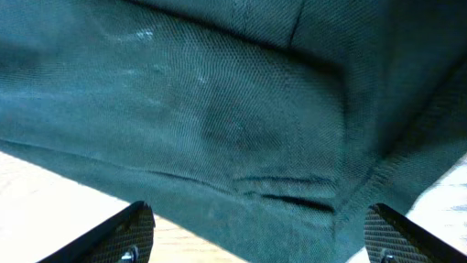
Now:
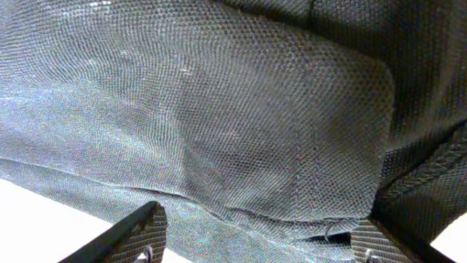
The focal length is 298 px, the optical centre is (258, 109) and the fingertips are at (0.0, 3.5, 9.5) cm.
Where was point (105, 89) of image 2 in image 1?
[137, 91]
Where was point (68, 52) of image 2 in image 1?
[114, 64]
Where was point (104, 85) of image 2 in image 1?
[137, 89]
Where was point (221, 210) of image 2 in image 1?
[228, 182]
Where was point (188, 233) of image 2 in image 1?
[194, 210]
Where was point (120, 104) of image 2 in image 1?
[147, 103]
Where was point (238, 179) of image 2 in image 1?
[244, 157]
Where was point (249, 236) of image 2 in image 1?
[246, 210]
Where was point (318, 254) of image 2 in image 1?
[302, 217]
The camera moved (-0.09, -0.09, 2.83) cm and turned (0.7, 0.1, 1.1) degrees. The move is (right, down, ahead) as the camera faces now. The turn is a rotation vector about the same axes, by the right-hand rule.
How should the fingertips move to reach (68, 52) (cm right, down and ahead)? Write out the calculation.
In image 1: (114, 64)
Lens distortion: small
With the camera's turn undone = (114, 64) rotated by (-0.7, -0.1, -1.1) degrees = (113, 70)
Disparity in x = 113 - 68 = 45 px
Pixels from centre = 113 - 258 = -145 px
Depth = (focal length · move right - pixels from centre · move ahead) / disparity = (298 · (-0.09) - (-145) · 2.83) / 45 = (-26.82 - (-410.35)) / 45 = 383.53 / 45 = 8.5 cm
Right of the camera = (x - centre x) · depth / focal length = (68 - 258) · 8.5 / 298 = -5.4 cm
Down from the camera = (y - centre y) · depth / focal length = (52 - 109) · 8.5 / 298 = -1.6 cm
From the fingertips = (right, down, depth) - fingertips = (-5.4, -1.6, 8.5) - (0.0, 3.5, 9.5) = (-5.4, -5.1, -1.0) cm
Between the fingers? no
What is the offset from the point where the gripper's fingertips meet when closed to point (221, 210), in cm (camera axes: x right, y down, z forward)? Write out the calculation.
In image 1: (228, 182)
Lens distortion: small
With the camera's turn undone = (228, 182) rotated by (-0.7, -0.1, -1.1) degrees = (229, 186)
Disparity in y = 186 - 210 = -24 px
Pixels from centre = 186 - 109 = 77 px
Depth = (focal length · move down - pixels from centre · move ahead) / disparity = (298 · (-0.09) - 77 · 2.83) / (-24) = (-26.82 - 217.91) / (-24) = -244.73 / (-24) = 10.2 cm
Right of the camera = (x - centre x) · depth / focal length = (221 - 258) · 10.2 / 298 = -1.3 cm
Down from the camera = (y - centre y) · depth / focal length = (210 - 109) · 10.2 / 298 = 3.5 cm
From the fingertips = (right, down, depth) - fingertips = (-1.3, 3.5, 10.2) - (0.0, 3.5, 9.5) = (-1.3, 0.0, 0.7) cm
Between the fingers? maybe
